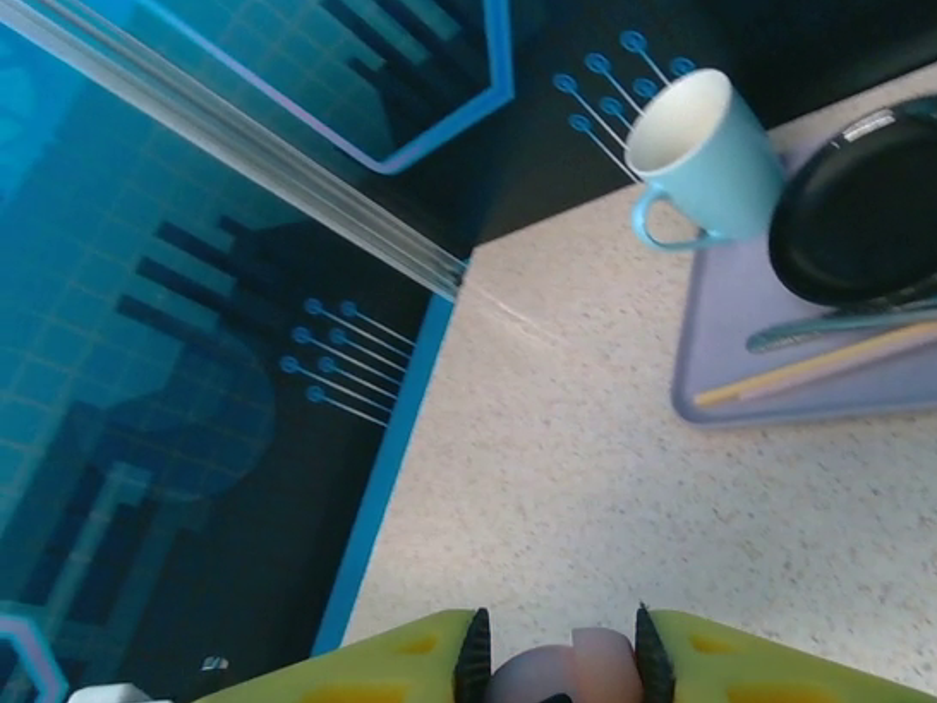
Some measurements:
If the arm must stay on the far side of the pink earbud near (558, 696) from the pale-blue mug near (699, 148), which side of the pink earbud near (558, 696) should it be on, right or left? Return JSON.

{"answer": "left"}

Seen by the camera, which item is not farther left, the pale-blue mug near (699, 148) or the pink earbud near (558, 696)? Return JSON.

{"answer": "the pale-blue mug"}

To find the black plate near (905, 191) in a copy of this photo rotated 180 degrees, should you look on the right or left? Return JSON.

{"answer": "left"}

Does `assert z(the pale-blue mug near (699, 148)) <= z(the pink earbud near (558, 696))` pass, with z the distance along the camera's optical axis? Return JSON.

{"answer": "no"}

